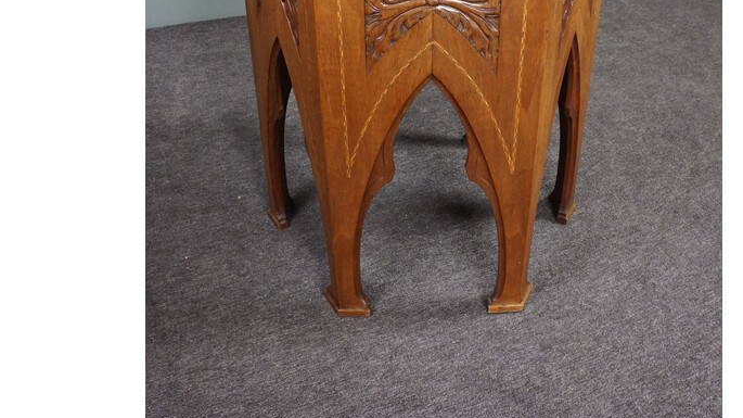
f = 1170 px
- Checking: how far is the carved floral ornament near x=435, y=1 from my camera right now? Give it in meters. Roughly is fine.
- 1.68 meters.
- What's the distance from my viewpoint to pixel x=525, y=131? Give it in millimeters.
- 1773 millimeters.
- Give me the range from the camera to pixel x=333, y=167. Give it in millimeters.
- 1784 millimeters.
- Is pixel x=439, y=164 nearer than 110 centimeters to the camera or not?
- No.
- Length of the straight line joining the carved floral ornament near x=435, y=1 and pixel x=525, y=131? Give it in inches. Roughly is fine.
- 10 inches.
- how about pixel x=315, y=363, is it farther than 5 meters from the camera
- No.
